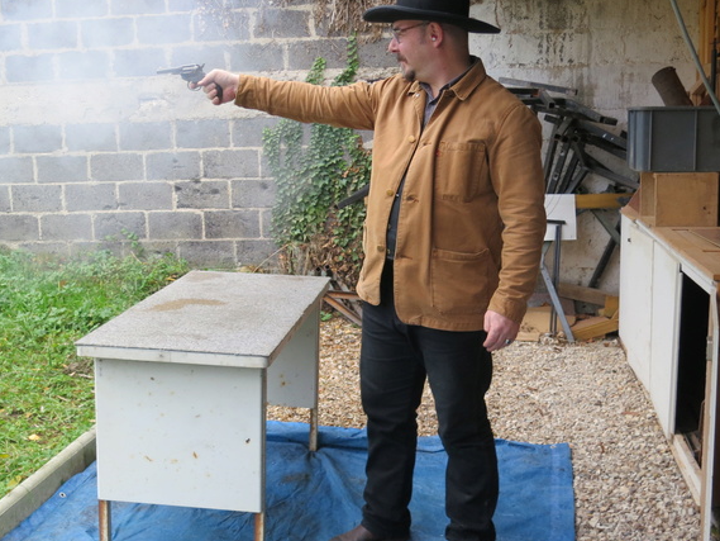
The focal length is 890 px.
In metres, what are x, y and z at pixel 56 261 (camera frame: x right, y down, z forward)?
(-2.72, -0.08, 8.01)

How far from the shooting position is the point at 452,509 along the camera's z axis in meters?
3.33

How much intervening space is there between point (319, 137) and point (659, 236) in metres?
3.35

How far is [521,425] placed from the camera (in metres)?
4.92

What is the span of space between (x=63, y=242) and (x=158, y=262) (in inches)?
40.4

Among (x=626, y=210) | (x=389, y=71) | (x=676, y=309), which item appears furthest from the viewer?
(x=389, y=71)

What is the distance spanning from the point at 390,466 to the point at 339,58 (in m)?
4.47

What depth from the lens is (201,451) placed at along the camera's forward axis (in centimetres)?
327

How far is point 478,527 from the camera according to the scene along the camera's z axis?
3314mm

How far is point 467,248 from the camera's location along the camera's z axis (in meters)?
3.10

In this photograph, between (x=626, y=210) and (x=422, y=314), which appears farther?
(x=626, y=210)

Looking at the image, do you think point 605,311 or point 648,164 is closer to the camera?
point 648,164

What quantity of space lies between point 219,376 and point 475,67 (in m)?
1.42

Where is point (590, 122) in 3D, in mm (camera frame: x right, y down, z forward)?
(1679, -1079, 6478)

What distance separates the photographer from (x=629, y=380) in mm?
5513

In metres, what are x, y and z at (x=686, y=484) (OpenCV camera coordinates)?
(1.47, 0.96, 4.03)

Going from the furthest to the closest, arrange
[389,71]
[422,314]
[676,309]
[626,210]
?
[389,71] > [626,210] > [676,309] > [422,314]

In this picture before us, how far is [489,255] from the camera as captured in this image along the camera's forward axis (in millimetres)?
3135

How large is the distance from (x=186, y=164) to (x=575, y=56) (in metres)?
3.30

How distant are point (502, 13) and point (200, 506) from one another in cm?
475

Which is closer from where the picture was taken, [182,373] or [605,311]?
[182,373]

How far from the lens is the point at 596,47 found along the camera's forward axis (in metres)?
6.66

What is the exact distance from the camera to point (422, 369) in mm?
3333
